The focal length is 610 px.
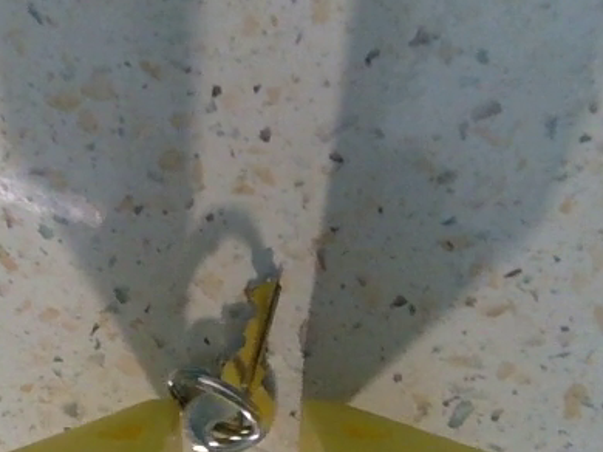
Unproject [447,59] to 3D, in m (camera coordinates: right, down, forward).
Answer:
(0.018, -0.021, 0.076)

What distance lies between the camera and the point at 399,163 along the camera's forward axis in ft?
0.27

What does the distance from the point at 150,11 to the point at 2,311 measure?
1.99 inches

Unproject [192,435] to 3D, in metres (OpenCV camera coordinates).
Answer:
(-0.016, 0.031, 0.090)

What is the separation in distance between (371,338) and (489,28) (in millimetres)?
45

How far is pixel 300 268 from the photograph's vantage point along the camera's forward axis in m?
0.09

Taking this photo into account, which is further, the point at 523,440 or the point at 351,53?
the point at 523,440

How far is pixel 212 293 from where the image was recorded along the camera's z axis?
88 millimetres

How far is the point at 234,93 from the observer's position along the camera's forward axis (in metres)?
0.08

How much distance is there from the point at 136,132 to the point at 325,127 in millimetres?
25

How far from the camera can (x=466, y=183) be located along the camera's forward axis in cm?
8.2

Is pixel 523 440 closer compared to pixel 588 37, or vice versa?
pixel 588 37

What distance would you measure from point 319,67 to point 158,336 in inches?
1.80

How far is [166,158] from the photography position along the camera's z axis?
0.08 m

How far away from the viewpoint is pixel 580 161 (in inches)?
3.21

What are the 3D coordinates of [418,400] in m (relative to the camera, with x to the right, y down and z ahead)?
(0.017, 0.026, 0.095)

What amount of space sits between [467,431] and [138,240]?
58 millimetres

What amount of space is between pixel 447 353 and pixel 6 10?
0.08 metres

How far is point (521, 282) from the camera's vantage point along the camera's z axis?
0.09 m

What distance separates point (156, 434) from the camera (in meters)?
0.08
